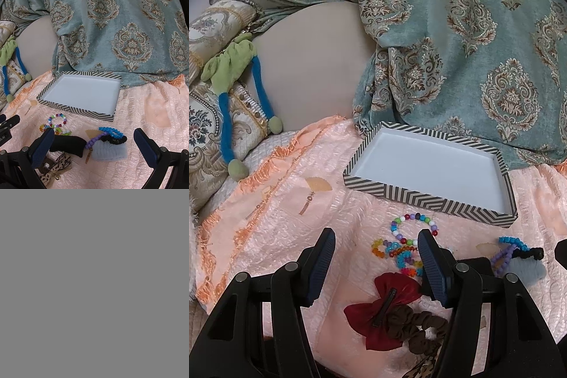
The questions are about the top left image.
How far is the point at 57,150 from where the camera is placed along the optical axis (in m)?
0.208

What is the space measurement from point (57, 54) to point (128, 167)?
609 millimetres

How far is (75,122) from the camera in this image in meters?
0.289

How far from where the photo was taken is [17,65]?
2.066 feet

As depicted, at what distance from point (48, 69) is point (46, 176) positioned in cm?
68.7

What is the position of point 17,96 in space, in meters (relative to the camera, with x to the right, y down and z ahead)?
(-0.471, 0.002, 0.434)

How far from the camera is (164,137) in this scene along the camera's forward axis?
0.197m

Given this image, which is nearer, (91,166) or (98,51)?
(91,166)

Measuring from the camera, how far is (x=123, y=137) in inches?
7.93

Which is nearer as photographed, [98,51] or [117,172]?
[117,172]

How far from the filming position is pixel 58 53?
47.6 centimetres

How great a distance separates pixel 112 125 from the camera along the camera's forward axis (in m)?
0.271

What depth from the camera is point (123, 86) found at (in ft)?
1.314

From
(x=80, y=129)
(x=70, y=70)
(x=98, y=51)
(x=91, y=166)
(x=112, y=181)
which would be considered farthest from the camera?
(x=70, y=70)

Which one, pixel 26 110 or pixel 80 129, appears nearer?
pixel 80 129

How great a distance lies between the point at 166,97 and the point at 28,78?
0.993m

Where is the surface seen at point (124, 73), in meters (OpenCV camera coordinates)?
(0.148, -0.107, 0.447)

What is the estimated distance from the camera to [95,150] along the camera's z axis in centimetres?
18.7

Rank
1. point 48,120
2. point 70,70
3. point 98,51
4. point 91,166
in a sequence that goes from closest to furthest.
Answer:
1. point 91,166
2. point 48,120
3. point 98,51
4. point 70,70

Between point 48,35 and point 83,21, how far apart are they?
25.7cm

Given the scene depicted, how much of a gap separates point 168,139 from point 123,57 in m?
0.400

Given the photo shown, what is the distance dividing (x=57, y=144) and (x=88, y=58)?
43.3 cm

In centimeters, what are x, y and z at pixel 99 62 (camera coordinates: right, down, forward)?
(2.7, -16.9, 47.9)
